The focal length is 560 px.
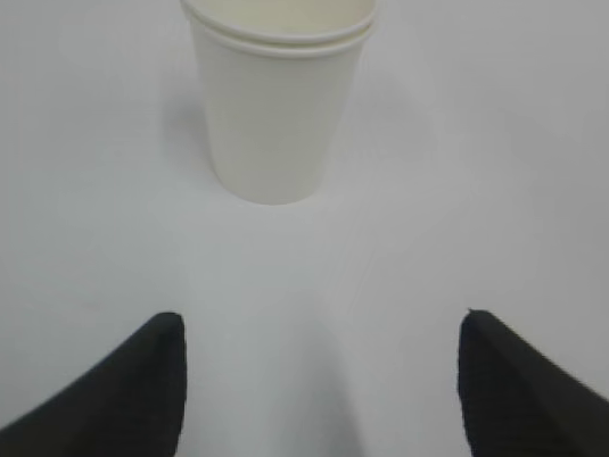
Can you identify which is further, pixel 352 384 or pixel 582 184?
pixel 582 184

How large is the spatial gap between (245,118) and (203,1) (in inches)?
1.76

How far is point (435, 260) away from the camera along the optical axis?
235mm

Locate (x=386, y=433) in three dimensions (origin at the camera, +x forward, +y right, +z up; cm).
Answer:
(18.3, 2.6, -6.6)

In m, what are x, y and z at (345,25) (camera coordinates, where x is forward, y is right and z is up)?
(0.213, 0.016, 0.078)

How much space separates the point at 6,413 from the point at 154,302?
5.6cm

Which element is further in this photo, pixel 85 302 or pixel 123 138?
pixel 123 138

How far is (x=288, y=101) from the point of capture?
20.3 cm

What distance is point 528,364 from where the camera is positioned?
0.307 ft

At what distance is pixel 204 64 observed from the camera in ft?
0.677

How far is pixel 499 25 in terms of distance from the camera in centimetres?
38.7

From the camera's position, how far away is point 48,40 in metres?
0.319

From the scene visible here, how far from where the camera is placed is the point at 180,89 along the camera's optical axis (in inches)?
11.83

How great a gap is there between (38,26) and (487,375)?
0.326 metres

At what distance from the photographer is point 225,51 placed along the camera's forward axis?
0.191 metres

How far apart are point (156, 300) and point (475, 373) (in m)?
0.132

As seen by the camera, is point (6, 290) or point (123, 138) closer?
point (6, 290)

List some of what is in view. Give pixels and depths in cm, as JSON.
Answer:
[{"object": "cup", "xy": [278, 77], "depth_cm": 19.4}]
